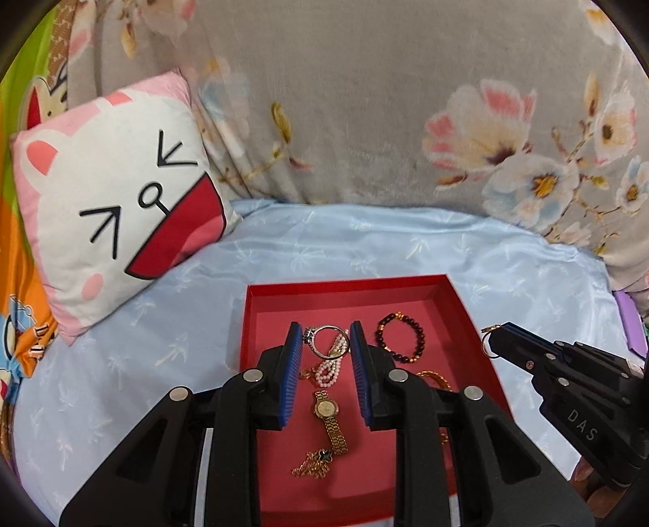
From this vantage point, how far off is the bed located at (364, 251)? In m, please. 0.360 meters.
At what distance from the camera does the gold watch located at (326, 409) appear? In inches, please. 8.1 inches.
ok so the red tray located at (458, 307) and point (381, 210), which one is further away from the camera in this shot Point (381, 210).
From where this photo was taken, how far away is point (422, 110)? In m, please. 0.285 meters.
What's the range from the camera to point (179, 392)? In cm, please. 6.6 centimeters.
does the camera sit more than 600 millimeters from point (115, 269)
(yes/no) No.
